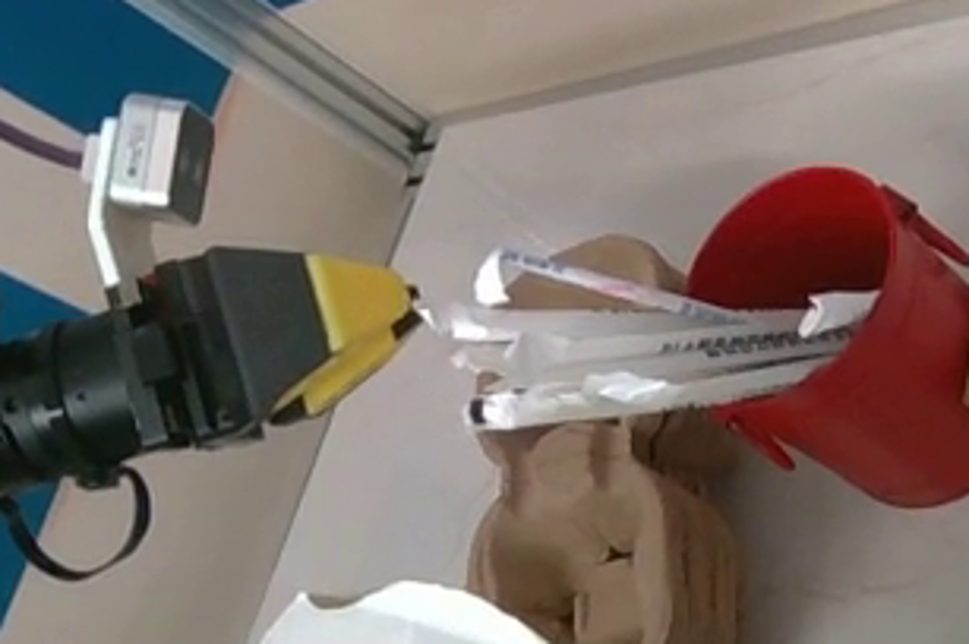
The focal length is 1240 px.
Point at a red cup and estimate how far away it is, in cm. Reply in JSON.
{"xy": [882, 418], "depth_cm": 44.5}
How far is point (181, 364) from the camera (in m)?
0.43
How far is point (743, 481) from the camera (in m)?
0.58
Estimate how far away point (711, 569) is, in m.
0.50
